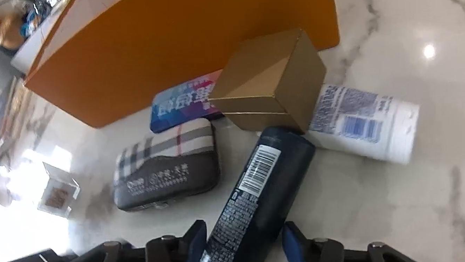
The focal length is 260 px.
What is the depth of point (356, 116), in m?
0.151
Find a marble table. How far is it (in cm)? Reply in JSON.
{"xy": [407, 174], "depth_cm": 14.9}
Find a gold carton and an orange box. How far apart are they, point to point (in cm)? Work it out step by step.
Gold carton: pixel (271, 86), depth ≈ 14.1 cm
Orange box: pixel (180, 16), depth ≈ 16.0 cm
Gap in the image plane ≈ 8.5 cm
Depth gap = 16.0 − 14.1 = 1.9 cm
Straight-line distance = √(gap in the image plane² + depth gap²) = √(8.5² + 1.9²) = 8.7 cm
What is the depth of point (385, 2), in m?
0.198
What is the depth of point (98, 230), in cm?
23.2
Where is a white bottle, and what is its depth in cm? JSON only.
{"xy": [365, 125], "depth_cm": 14.5}
